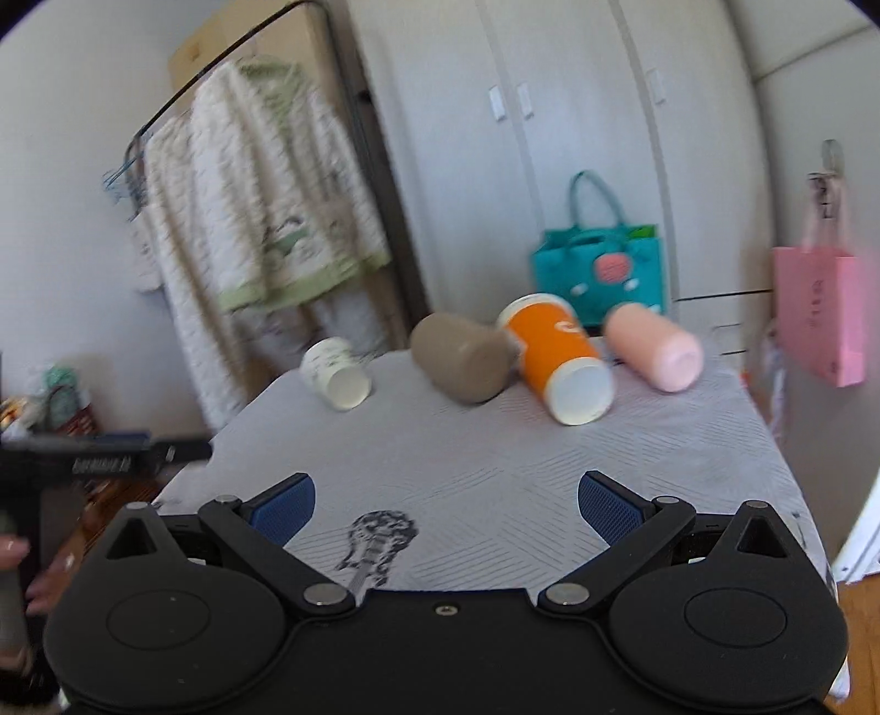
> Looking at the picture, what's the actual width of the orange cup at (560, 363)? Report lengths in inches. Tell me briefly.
It's about 2.7 in across.
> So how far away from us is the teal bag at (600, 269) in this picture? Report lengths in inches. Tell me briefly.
I'd estimate 31.4 in.
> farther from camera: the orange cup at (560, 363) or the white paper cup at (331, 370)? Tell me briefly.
My answer is the white paper cup.
